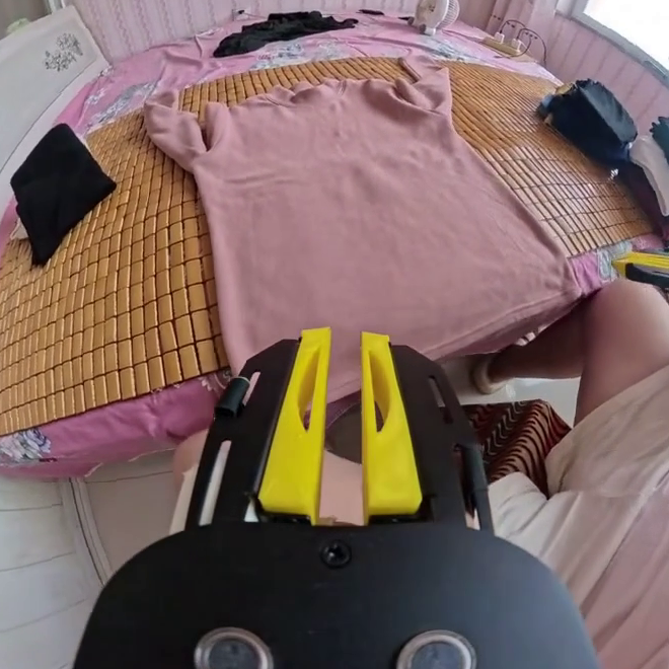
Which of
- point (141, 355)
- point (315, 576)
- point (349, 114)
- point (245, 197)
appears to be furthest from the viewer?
point (349, 114)

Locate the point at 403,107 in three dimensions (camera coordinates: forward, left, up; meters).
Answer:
(0.606, -0.180, 0.605)

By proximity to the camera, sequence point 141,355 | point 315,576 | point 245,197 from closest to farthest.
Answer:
point 315,576 < point 141,355 < point 245,197

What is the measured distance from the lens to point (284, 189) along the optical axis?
51.1 cm

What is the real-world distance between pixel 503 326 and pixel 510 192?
0.329 meters

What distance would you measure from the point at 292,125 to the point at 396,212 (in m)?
0.386

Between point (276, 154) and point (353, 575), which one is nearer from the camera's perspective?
point (353, 575)

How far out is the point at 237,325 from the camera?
41.5cm

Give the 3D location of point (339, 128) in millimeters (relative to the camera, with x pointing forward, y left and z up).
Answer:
(595, -7, 506)

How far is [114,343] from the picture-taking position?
0.425m

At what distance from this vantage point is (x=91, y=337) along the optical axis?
16.86 inches

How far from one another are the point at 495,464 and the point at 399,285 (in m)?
0.330

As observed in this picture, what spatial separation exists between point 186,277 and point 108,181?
0.446m

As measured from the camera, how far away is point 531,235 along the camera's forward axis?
1.589ft

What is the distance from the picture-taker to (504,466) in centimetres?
36.8

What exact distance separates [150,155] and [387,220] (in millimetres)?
676

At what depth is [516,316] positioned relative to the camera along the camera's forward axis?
17.88 inches

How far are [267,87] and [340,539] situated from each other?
1.094 m

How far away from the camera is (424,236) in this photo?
473 mm

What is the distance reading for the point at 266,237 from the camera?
47.4 centimetres

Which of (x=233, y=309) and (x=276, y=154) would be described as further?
(x=276, y=154)

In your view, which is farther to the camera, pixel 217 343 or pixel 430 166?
pixel 430 166

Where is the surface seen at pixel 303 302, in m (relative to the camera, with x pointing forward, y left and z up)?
(0.432, 0.047, 0.048)
